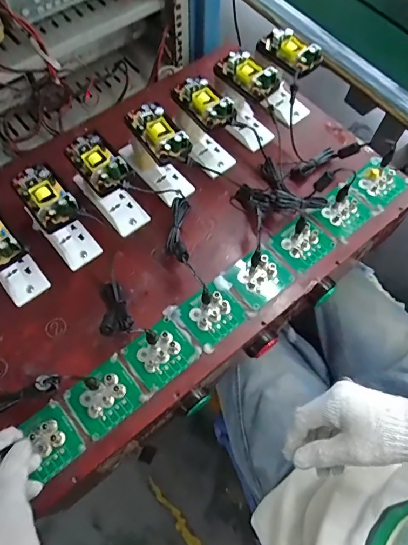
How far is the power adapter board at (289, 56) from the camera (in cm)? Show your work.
Endpoints: (266, 34), (316, 68)
Physical span ≈ 8.2 cm
Span in the image = √((316 − 266)² + (68 − 34)²) = 60 px
Focal length ≈ 410 px
Distance = focal length × physical span / span in the image = 410 × 8.2 / 60 = 56.0 cm
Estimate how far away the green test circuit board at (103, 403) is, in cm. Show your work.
Endpoints: (76, 420), (133, 378)
Physical span ≈ 7.5 cm
Span in the image = √((133 − 76)² + (420 − 378)²) = 71 px
Distance = focal length × physical span / span in the image = 410 × 7.5 / 71 = 43.3 cm
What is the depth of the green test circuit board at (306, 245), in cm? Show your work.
Endpoints: (285, 226), (318, 261)
Physical span ≈ 6.1 cm
Span in the image = √((318 − 285)² + (261 − 226)²) = 48 px
Distance = focal length × physical span / span in the image = 410 × 6.1 / 48 = 52.1 cm
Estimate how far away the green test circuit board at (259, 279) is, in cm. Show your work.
Endpoints: (238, 294), (278, 260)
Physical span ≈ 6.4 cm
Span in the image = √((278 − 238)² + (294 − 260)²) = 52 px
Distance = focal length × physical span / span in the image = 410 × 6.4 / 52 = 50.5 cm
